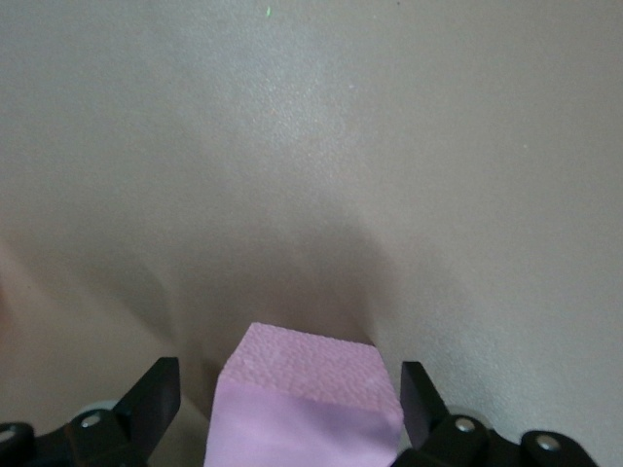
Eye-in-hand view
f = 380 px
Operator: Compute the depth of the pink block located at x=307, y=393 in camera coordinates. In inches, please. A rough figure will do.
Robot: 5
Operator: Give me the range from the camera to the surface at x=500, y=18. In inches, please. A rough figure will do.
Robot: 6
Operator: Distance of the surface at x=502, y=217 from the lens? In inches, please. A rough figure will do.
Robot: 7
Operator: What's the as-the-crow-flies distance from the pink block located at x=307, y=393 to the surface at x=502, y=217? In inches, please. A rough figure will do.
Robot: 5
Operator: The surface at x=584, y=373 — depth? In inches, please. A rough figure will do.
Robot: 7
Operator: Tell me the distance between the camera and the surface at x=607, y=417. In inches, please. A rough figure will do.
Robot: 7
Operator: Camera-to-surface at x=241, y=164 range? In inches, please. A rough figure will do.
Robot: 7
